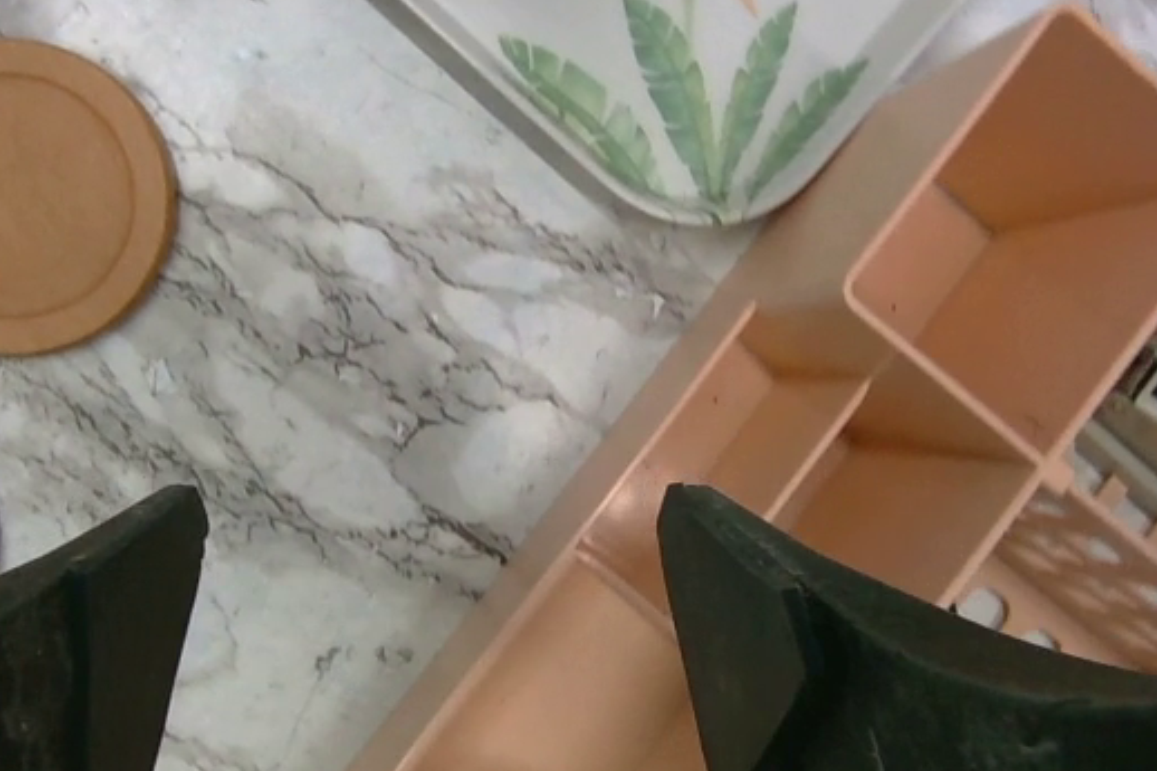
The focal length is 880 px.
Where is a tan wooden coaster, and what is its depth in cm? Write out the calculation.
Position in the image: (10, 193)
Edges: (13, 41), (13, 356)
Size in pixels = 356 - 41 = 315 px
Actual size ~ 8.9 cm
Depth = focal length * actual size / size in pixels = 880 * 8.9 / 315 = 24.9 cm
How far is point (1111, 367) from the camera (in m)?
0.194
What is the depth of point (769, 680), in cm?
10.0
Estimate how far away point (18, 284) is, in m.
0.250
